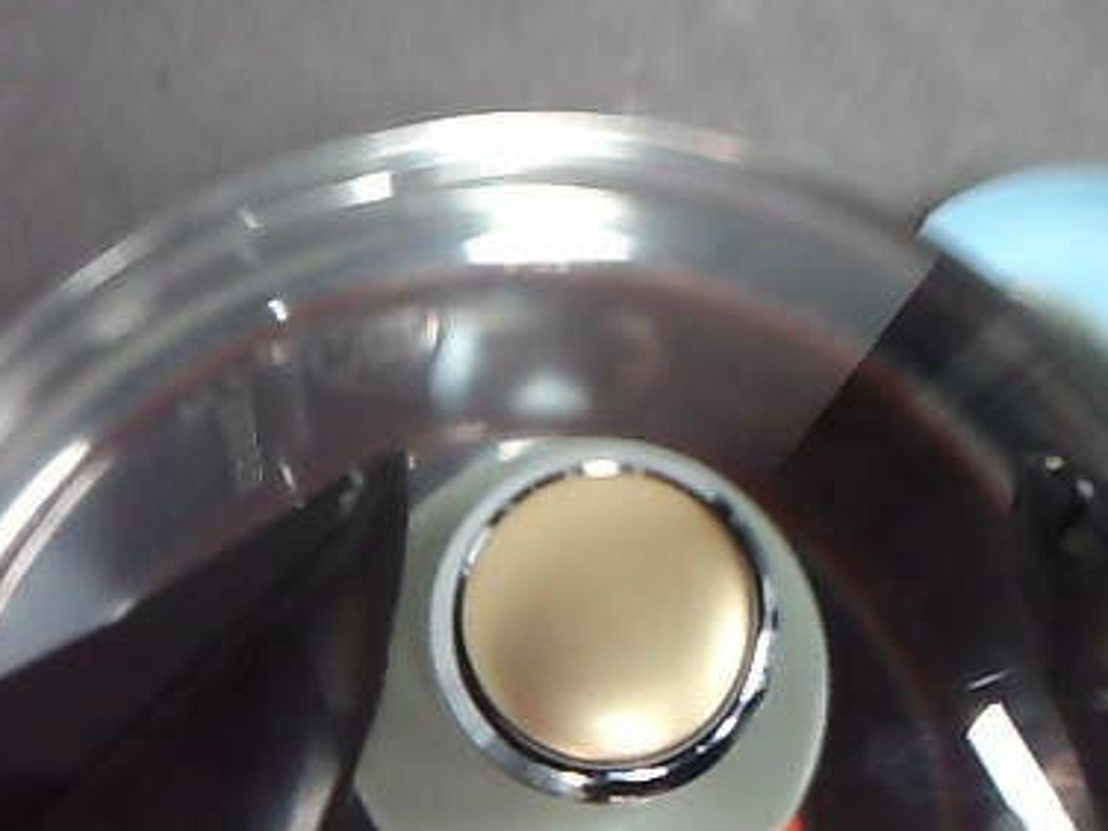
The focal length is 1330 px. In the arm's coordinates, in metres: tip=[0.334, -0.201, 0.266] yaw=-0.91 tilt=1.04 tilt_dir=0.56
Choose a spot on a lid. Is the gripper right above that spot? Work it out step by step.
Lid: pixel (343, 310)
Going straight down, the gripper lands at: (647, 754)
Error right in the picture ≈ -0.059 m
Error up in the picture ≈ 0.105 m
Picture right, in the arm's axes = (cos(yaw), sin(yaw)) = (cos(-0.91), sin(-0.91)) = (0.614, -0.790)
Picture up, in the arm's axes = (-sin(yaw), cos(yaw)) = (0.790, 0.614)
Move = error right × picture right + error up × picture up = -0.059 × (0.614, -0.790) + 0.105 × (0.790, 0.614) = (0.047, 0.111) m
Target = tip + move = (0.334, -0.201) + (0.047, 0.111) = (0.381, -0.090) m
Distance to move = √(0.047² + 0.111²) = 0.121 m
Lined up (within 0.02 m)? 0.121 ≥ 0.02, so no
